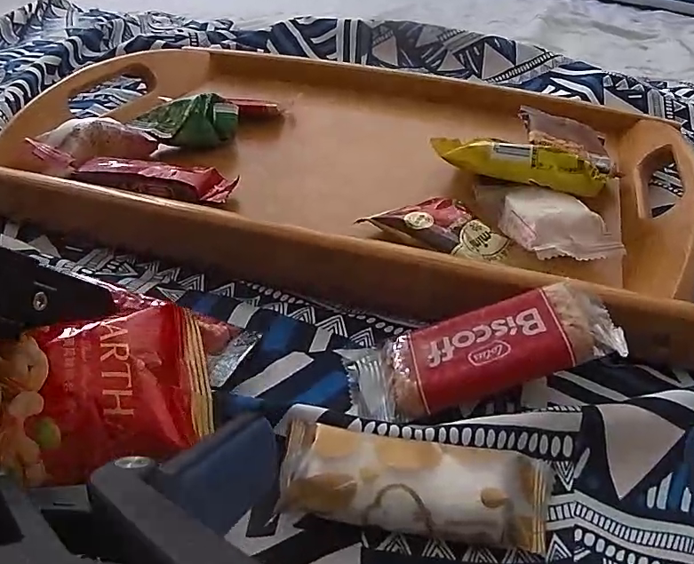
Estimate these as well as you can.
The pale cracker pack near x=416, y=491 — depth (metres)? approximately 0.150 metres
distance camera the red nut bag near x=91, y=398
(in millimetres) approximately 154 millimetres
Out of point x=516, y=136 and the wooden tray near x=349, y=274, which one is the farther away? point x=516, y=136
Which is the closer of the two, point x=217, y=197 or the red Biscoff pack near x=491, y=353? the red Biscoff pack near x=491, y=353
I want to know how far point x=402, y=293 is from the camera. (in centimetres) approximately 23.1 centimetres
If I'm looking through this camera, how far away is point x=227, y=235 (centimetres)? approximately 24.6 centimetres
